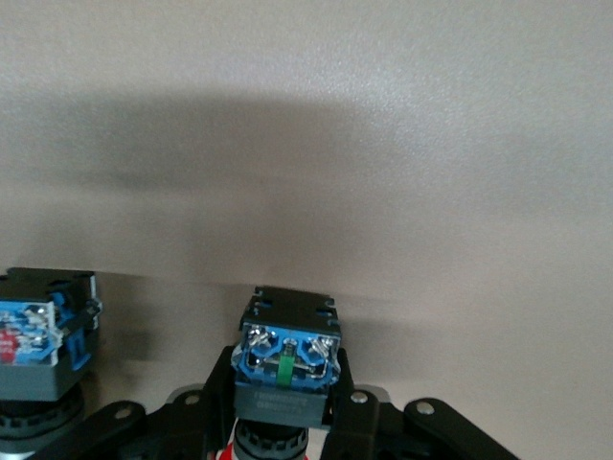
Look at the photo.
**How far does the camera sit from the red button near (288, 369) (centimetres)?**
12.4 cm

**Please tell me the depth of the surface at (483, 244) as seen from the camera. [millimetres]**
148 mm

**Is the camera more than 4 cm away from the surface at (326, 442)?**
yes

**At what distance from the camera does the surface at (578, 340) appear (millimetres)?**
161 mm

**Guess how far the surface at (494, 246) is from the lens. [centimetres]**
14.8 cm

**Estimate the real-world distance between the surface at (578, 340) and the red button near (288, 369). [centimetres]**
13.1 cm

